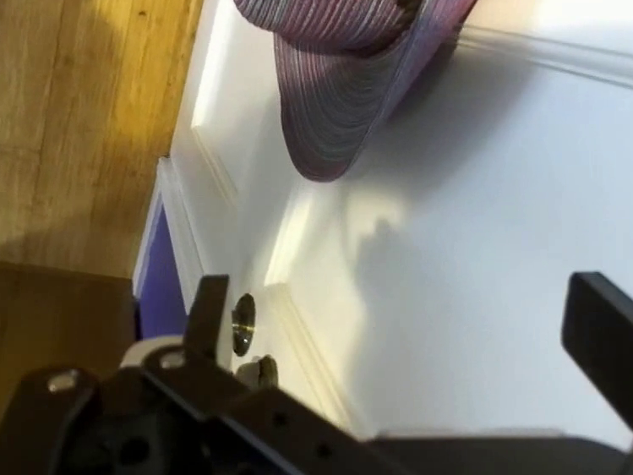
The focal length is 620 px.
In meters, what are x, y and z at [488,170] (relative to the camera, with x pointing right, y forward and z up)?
(0.094, 0.346, 0.037)

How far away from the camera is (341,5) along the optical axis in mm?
370

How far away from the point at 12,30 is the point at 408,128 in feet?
3.960

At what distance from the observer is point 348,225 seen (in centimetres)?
49.6

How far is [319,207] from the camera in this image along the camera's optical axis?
559 millimetres

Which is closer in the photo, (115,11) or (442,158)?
(442,158)

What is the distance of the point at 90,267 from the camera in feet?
5.192

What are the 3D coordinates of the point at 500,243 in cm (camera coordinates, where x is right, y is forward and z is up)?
(9.5, 32.7, -0.3)

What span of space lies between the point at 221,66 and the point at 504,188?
784mm

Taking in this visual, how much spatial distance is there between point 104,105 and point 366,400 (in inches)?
47.85

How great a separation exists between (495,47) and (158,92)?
1233mm

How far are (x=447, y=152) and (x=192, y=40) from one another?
1.157 m

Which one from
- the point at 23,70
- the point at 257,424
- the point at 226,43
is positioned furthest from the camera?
the point at 23,70

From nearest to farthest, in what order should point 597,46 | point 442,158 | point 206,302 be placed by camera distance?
point 206,302 → point 597,46 → point 442,158

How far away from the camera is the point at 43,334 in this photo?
4.149 feet

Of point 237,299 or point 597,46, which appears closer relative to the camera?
point 597,46

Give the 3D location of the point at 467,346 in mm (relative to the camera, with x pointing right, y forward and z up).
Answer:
(81, 338, -58)

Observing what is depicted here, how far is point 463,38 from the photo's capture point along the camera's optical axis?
1.242ft

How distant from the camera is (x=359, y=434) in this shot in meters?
0.431

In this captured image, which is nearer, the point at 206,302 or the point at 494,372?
the point at 206,302

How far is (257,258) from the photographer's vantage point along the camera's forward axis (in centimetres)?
65.4

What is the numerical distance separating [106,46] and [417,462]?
1.460 meters

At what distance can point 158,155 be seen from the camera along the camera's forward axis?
1517mm
